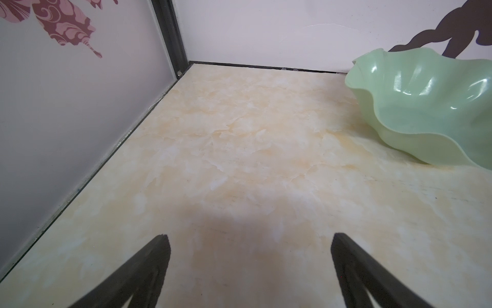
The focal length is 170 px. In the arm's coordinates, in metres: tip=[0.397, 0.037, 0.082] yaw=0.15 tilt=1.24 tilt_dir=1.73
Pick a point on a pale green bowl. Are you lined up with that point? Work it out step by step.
Pale green bowl: pixel (424, 94)
Where the gripper would land if lowered straight down: (249, 275)
Offset right in the image: about 0.300 m
Offset up in the image: about 0.230 m
Image right, in the arm's axes = (cos(yaw), sin(yaw)) = (cos(0.15), sin(0.15)) = (0.989, 0.149)
Image up, in the arm's axes = (-sin(yaw), cos(yaw)) = (-0.149, 0.989)
Move = offset right * image right + offset up * image up = 0.300 * (0.989, 0.149) + 0.230 * (-0.149, 0.989) = (0.262, 0.272) m
New position = tip + move = (0.397, 0.037) + (0.262, 0.272) = (0.659, 0.309) m
Distance to move = sqrt(0.262^2 + 0.272^2) = 0.378 m
Lined up (within 0.02 m)? 0.378 >= 0.02, so no
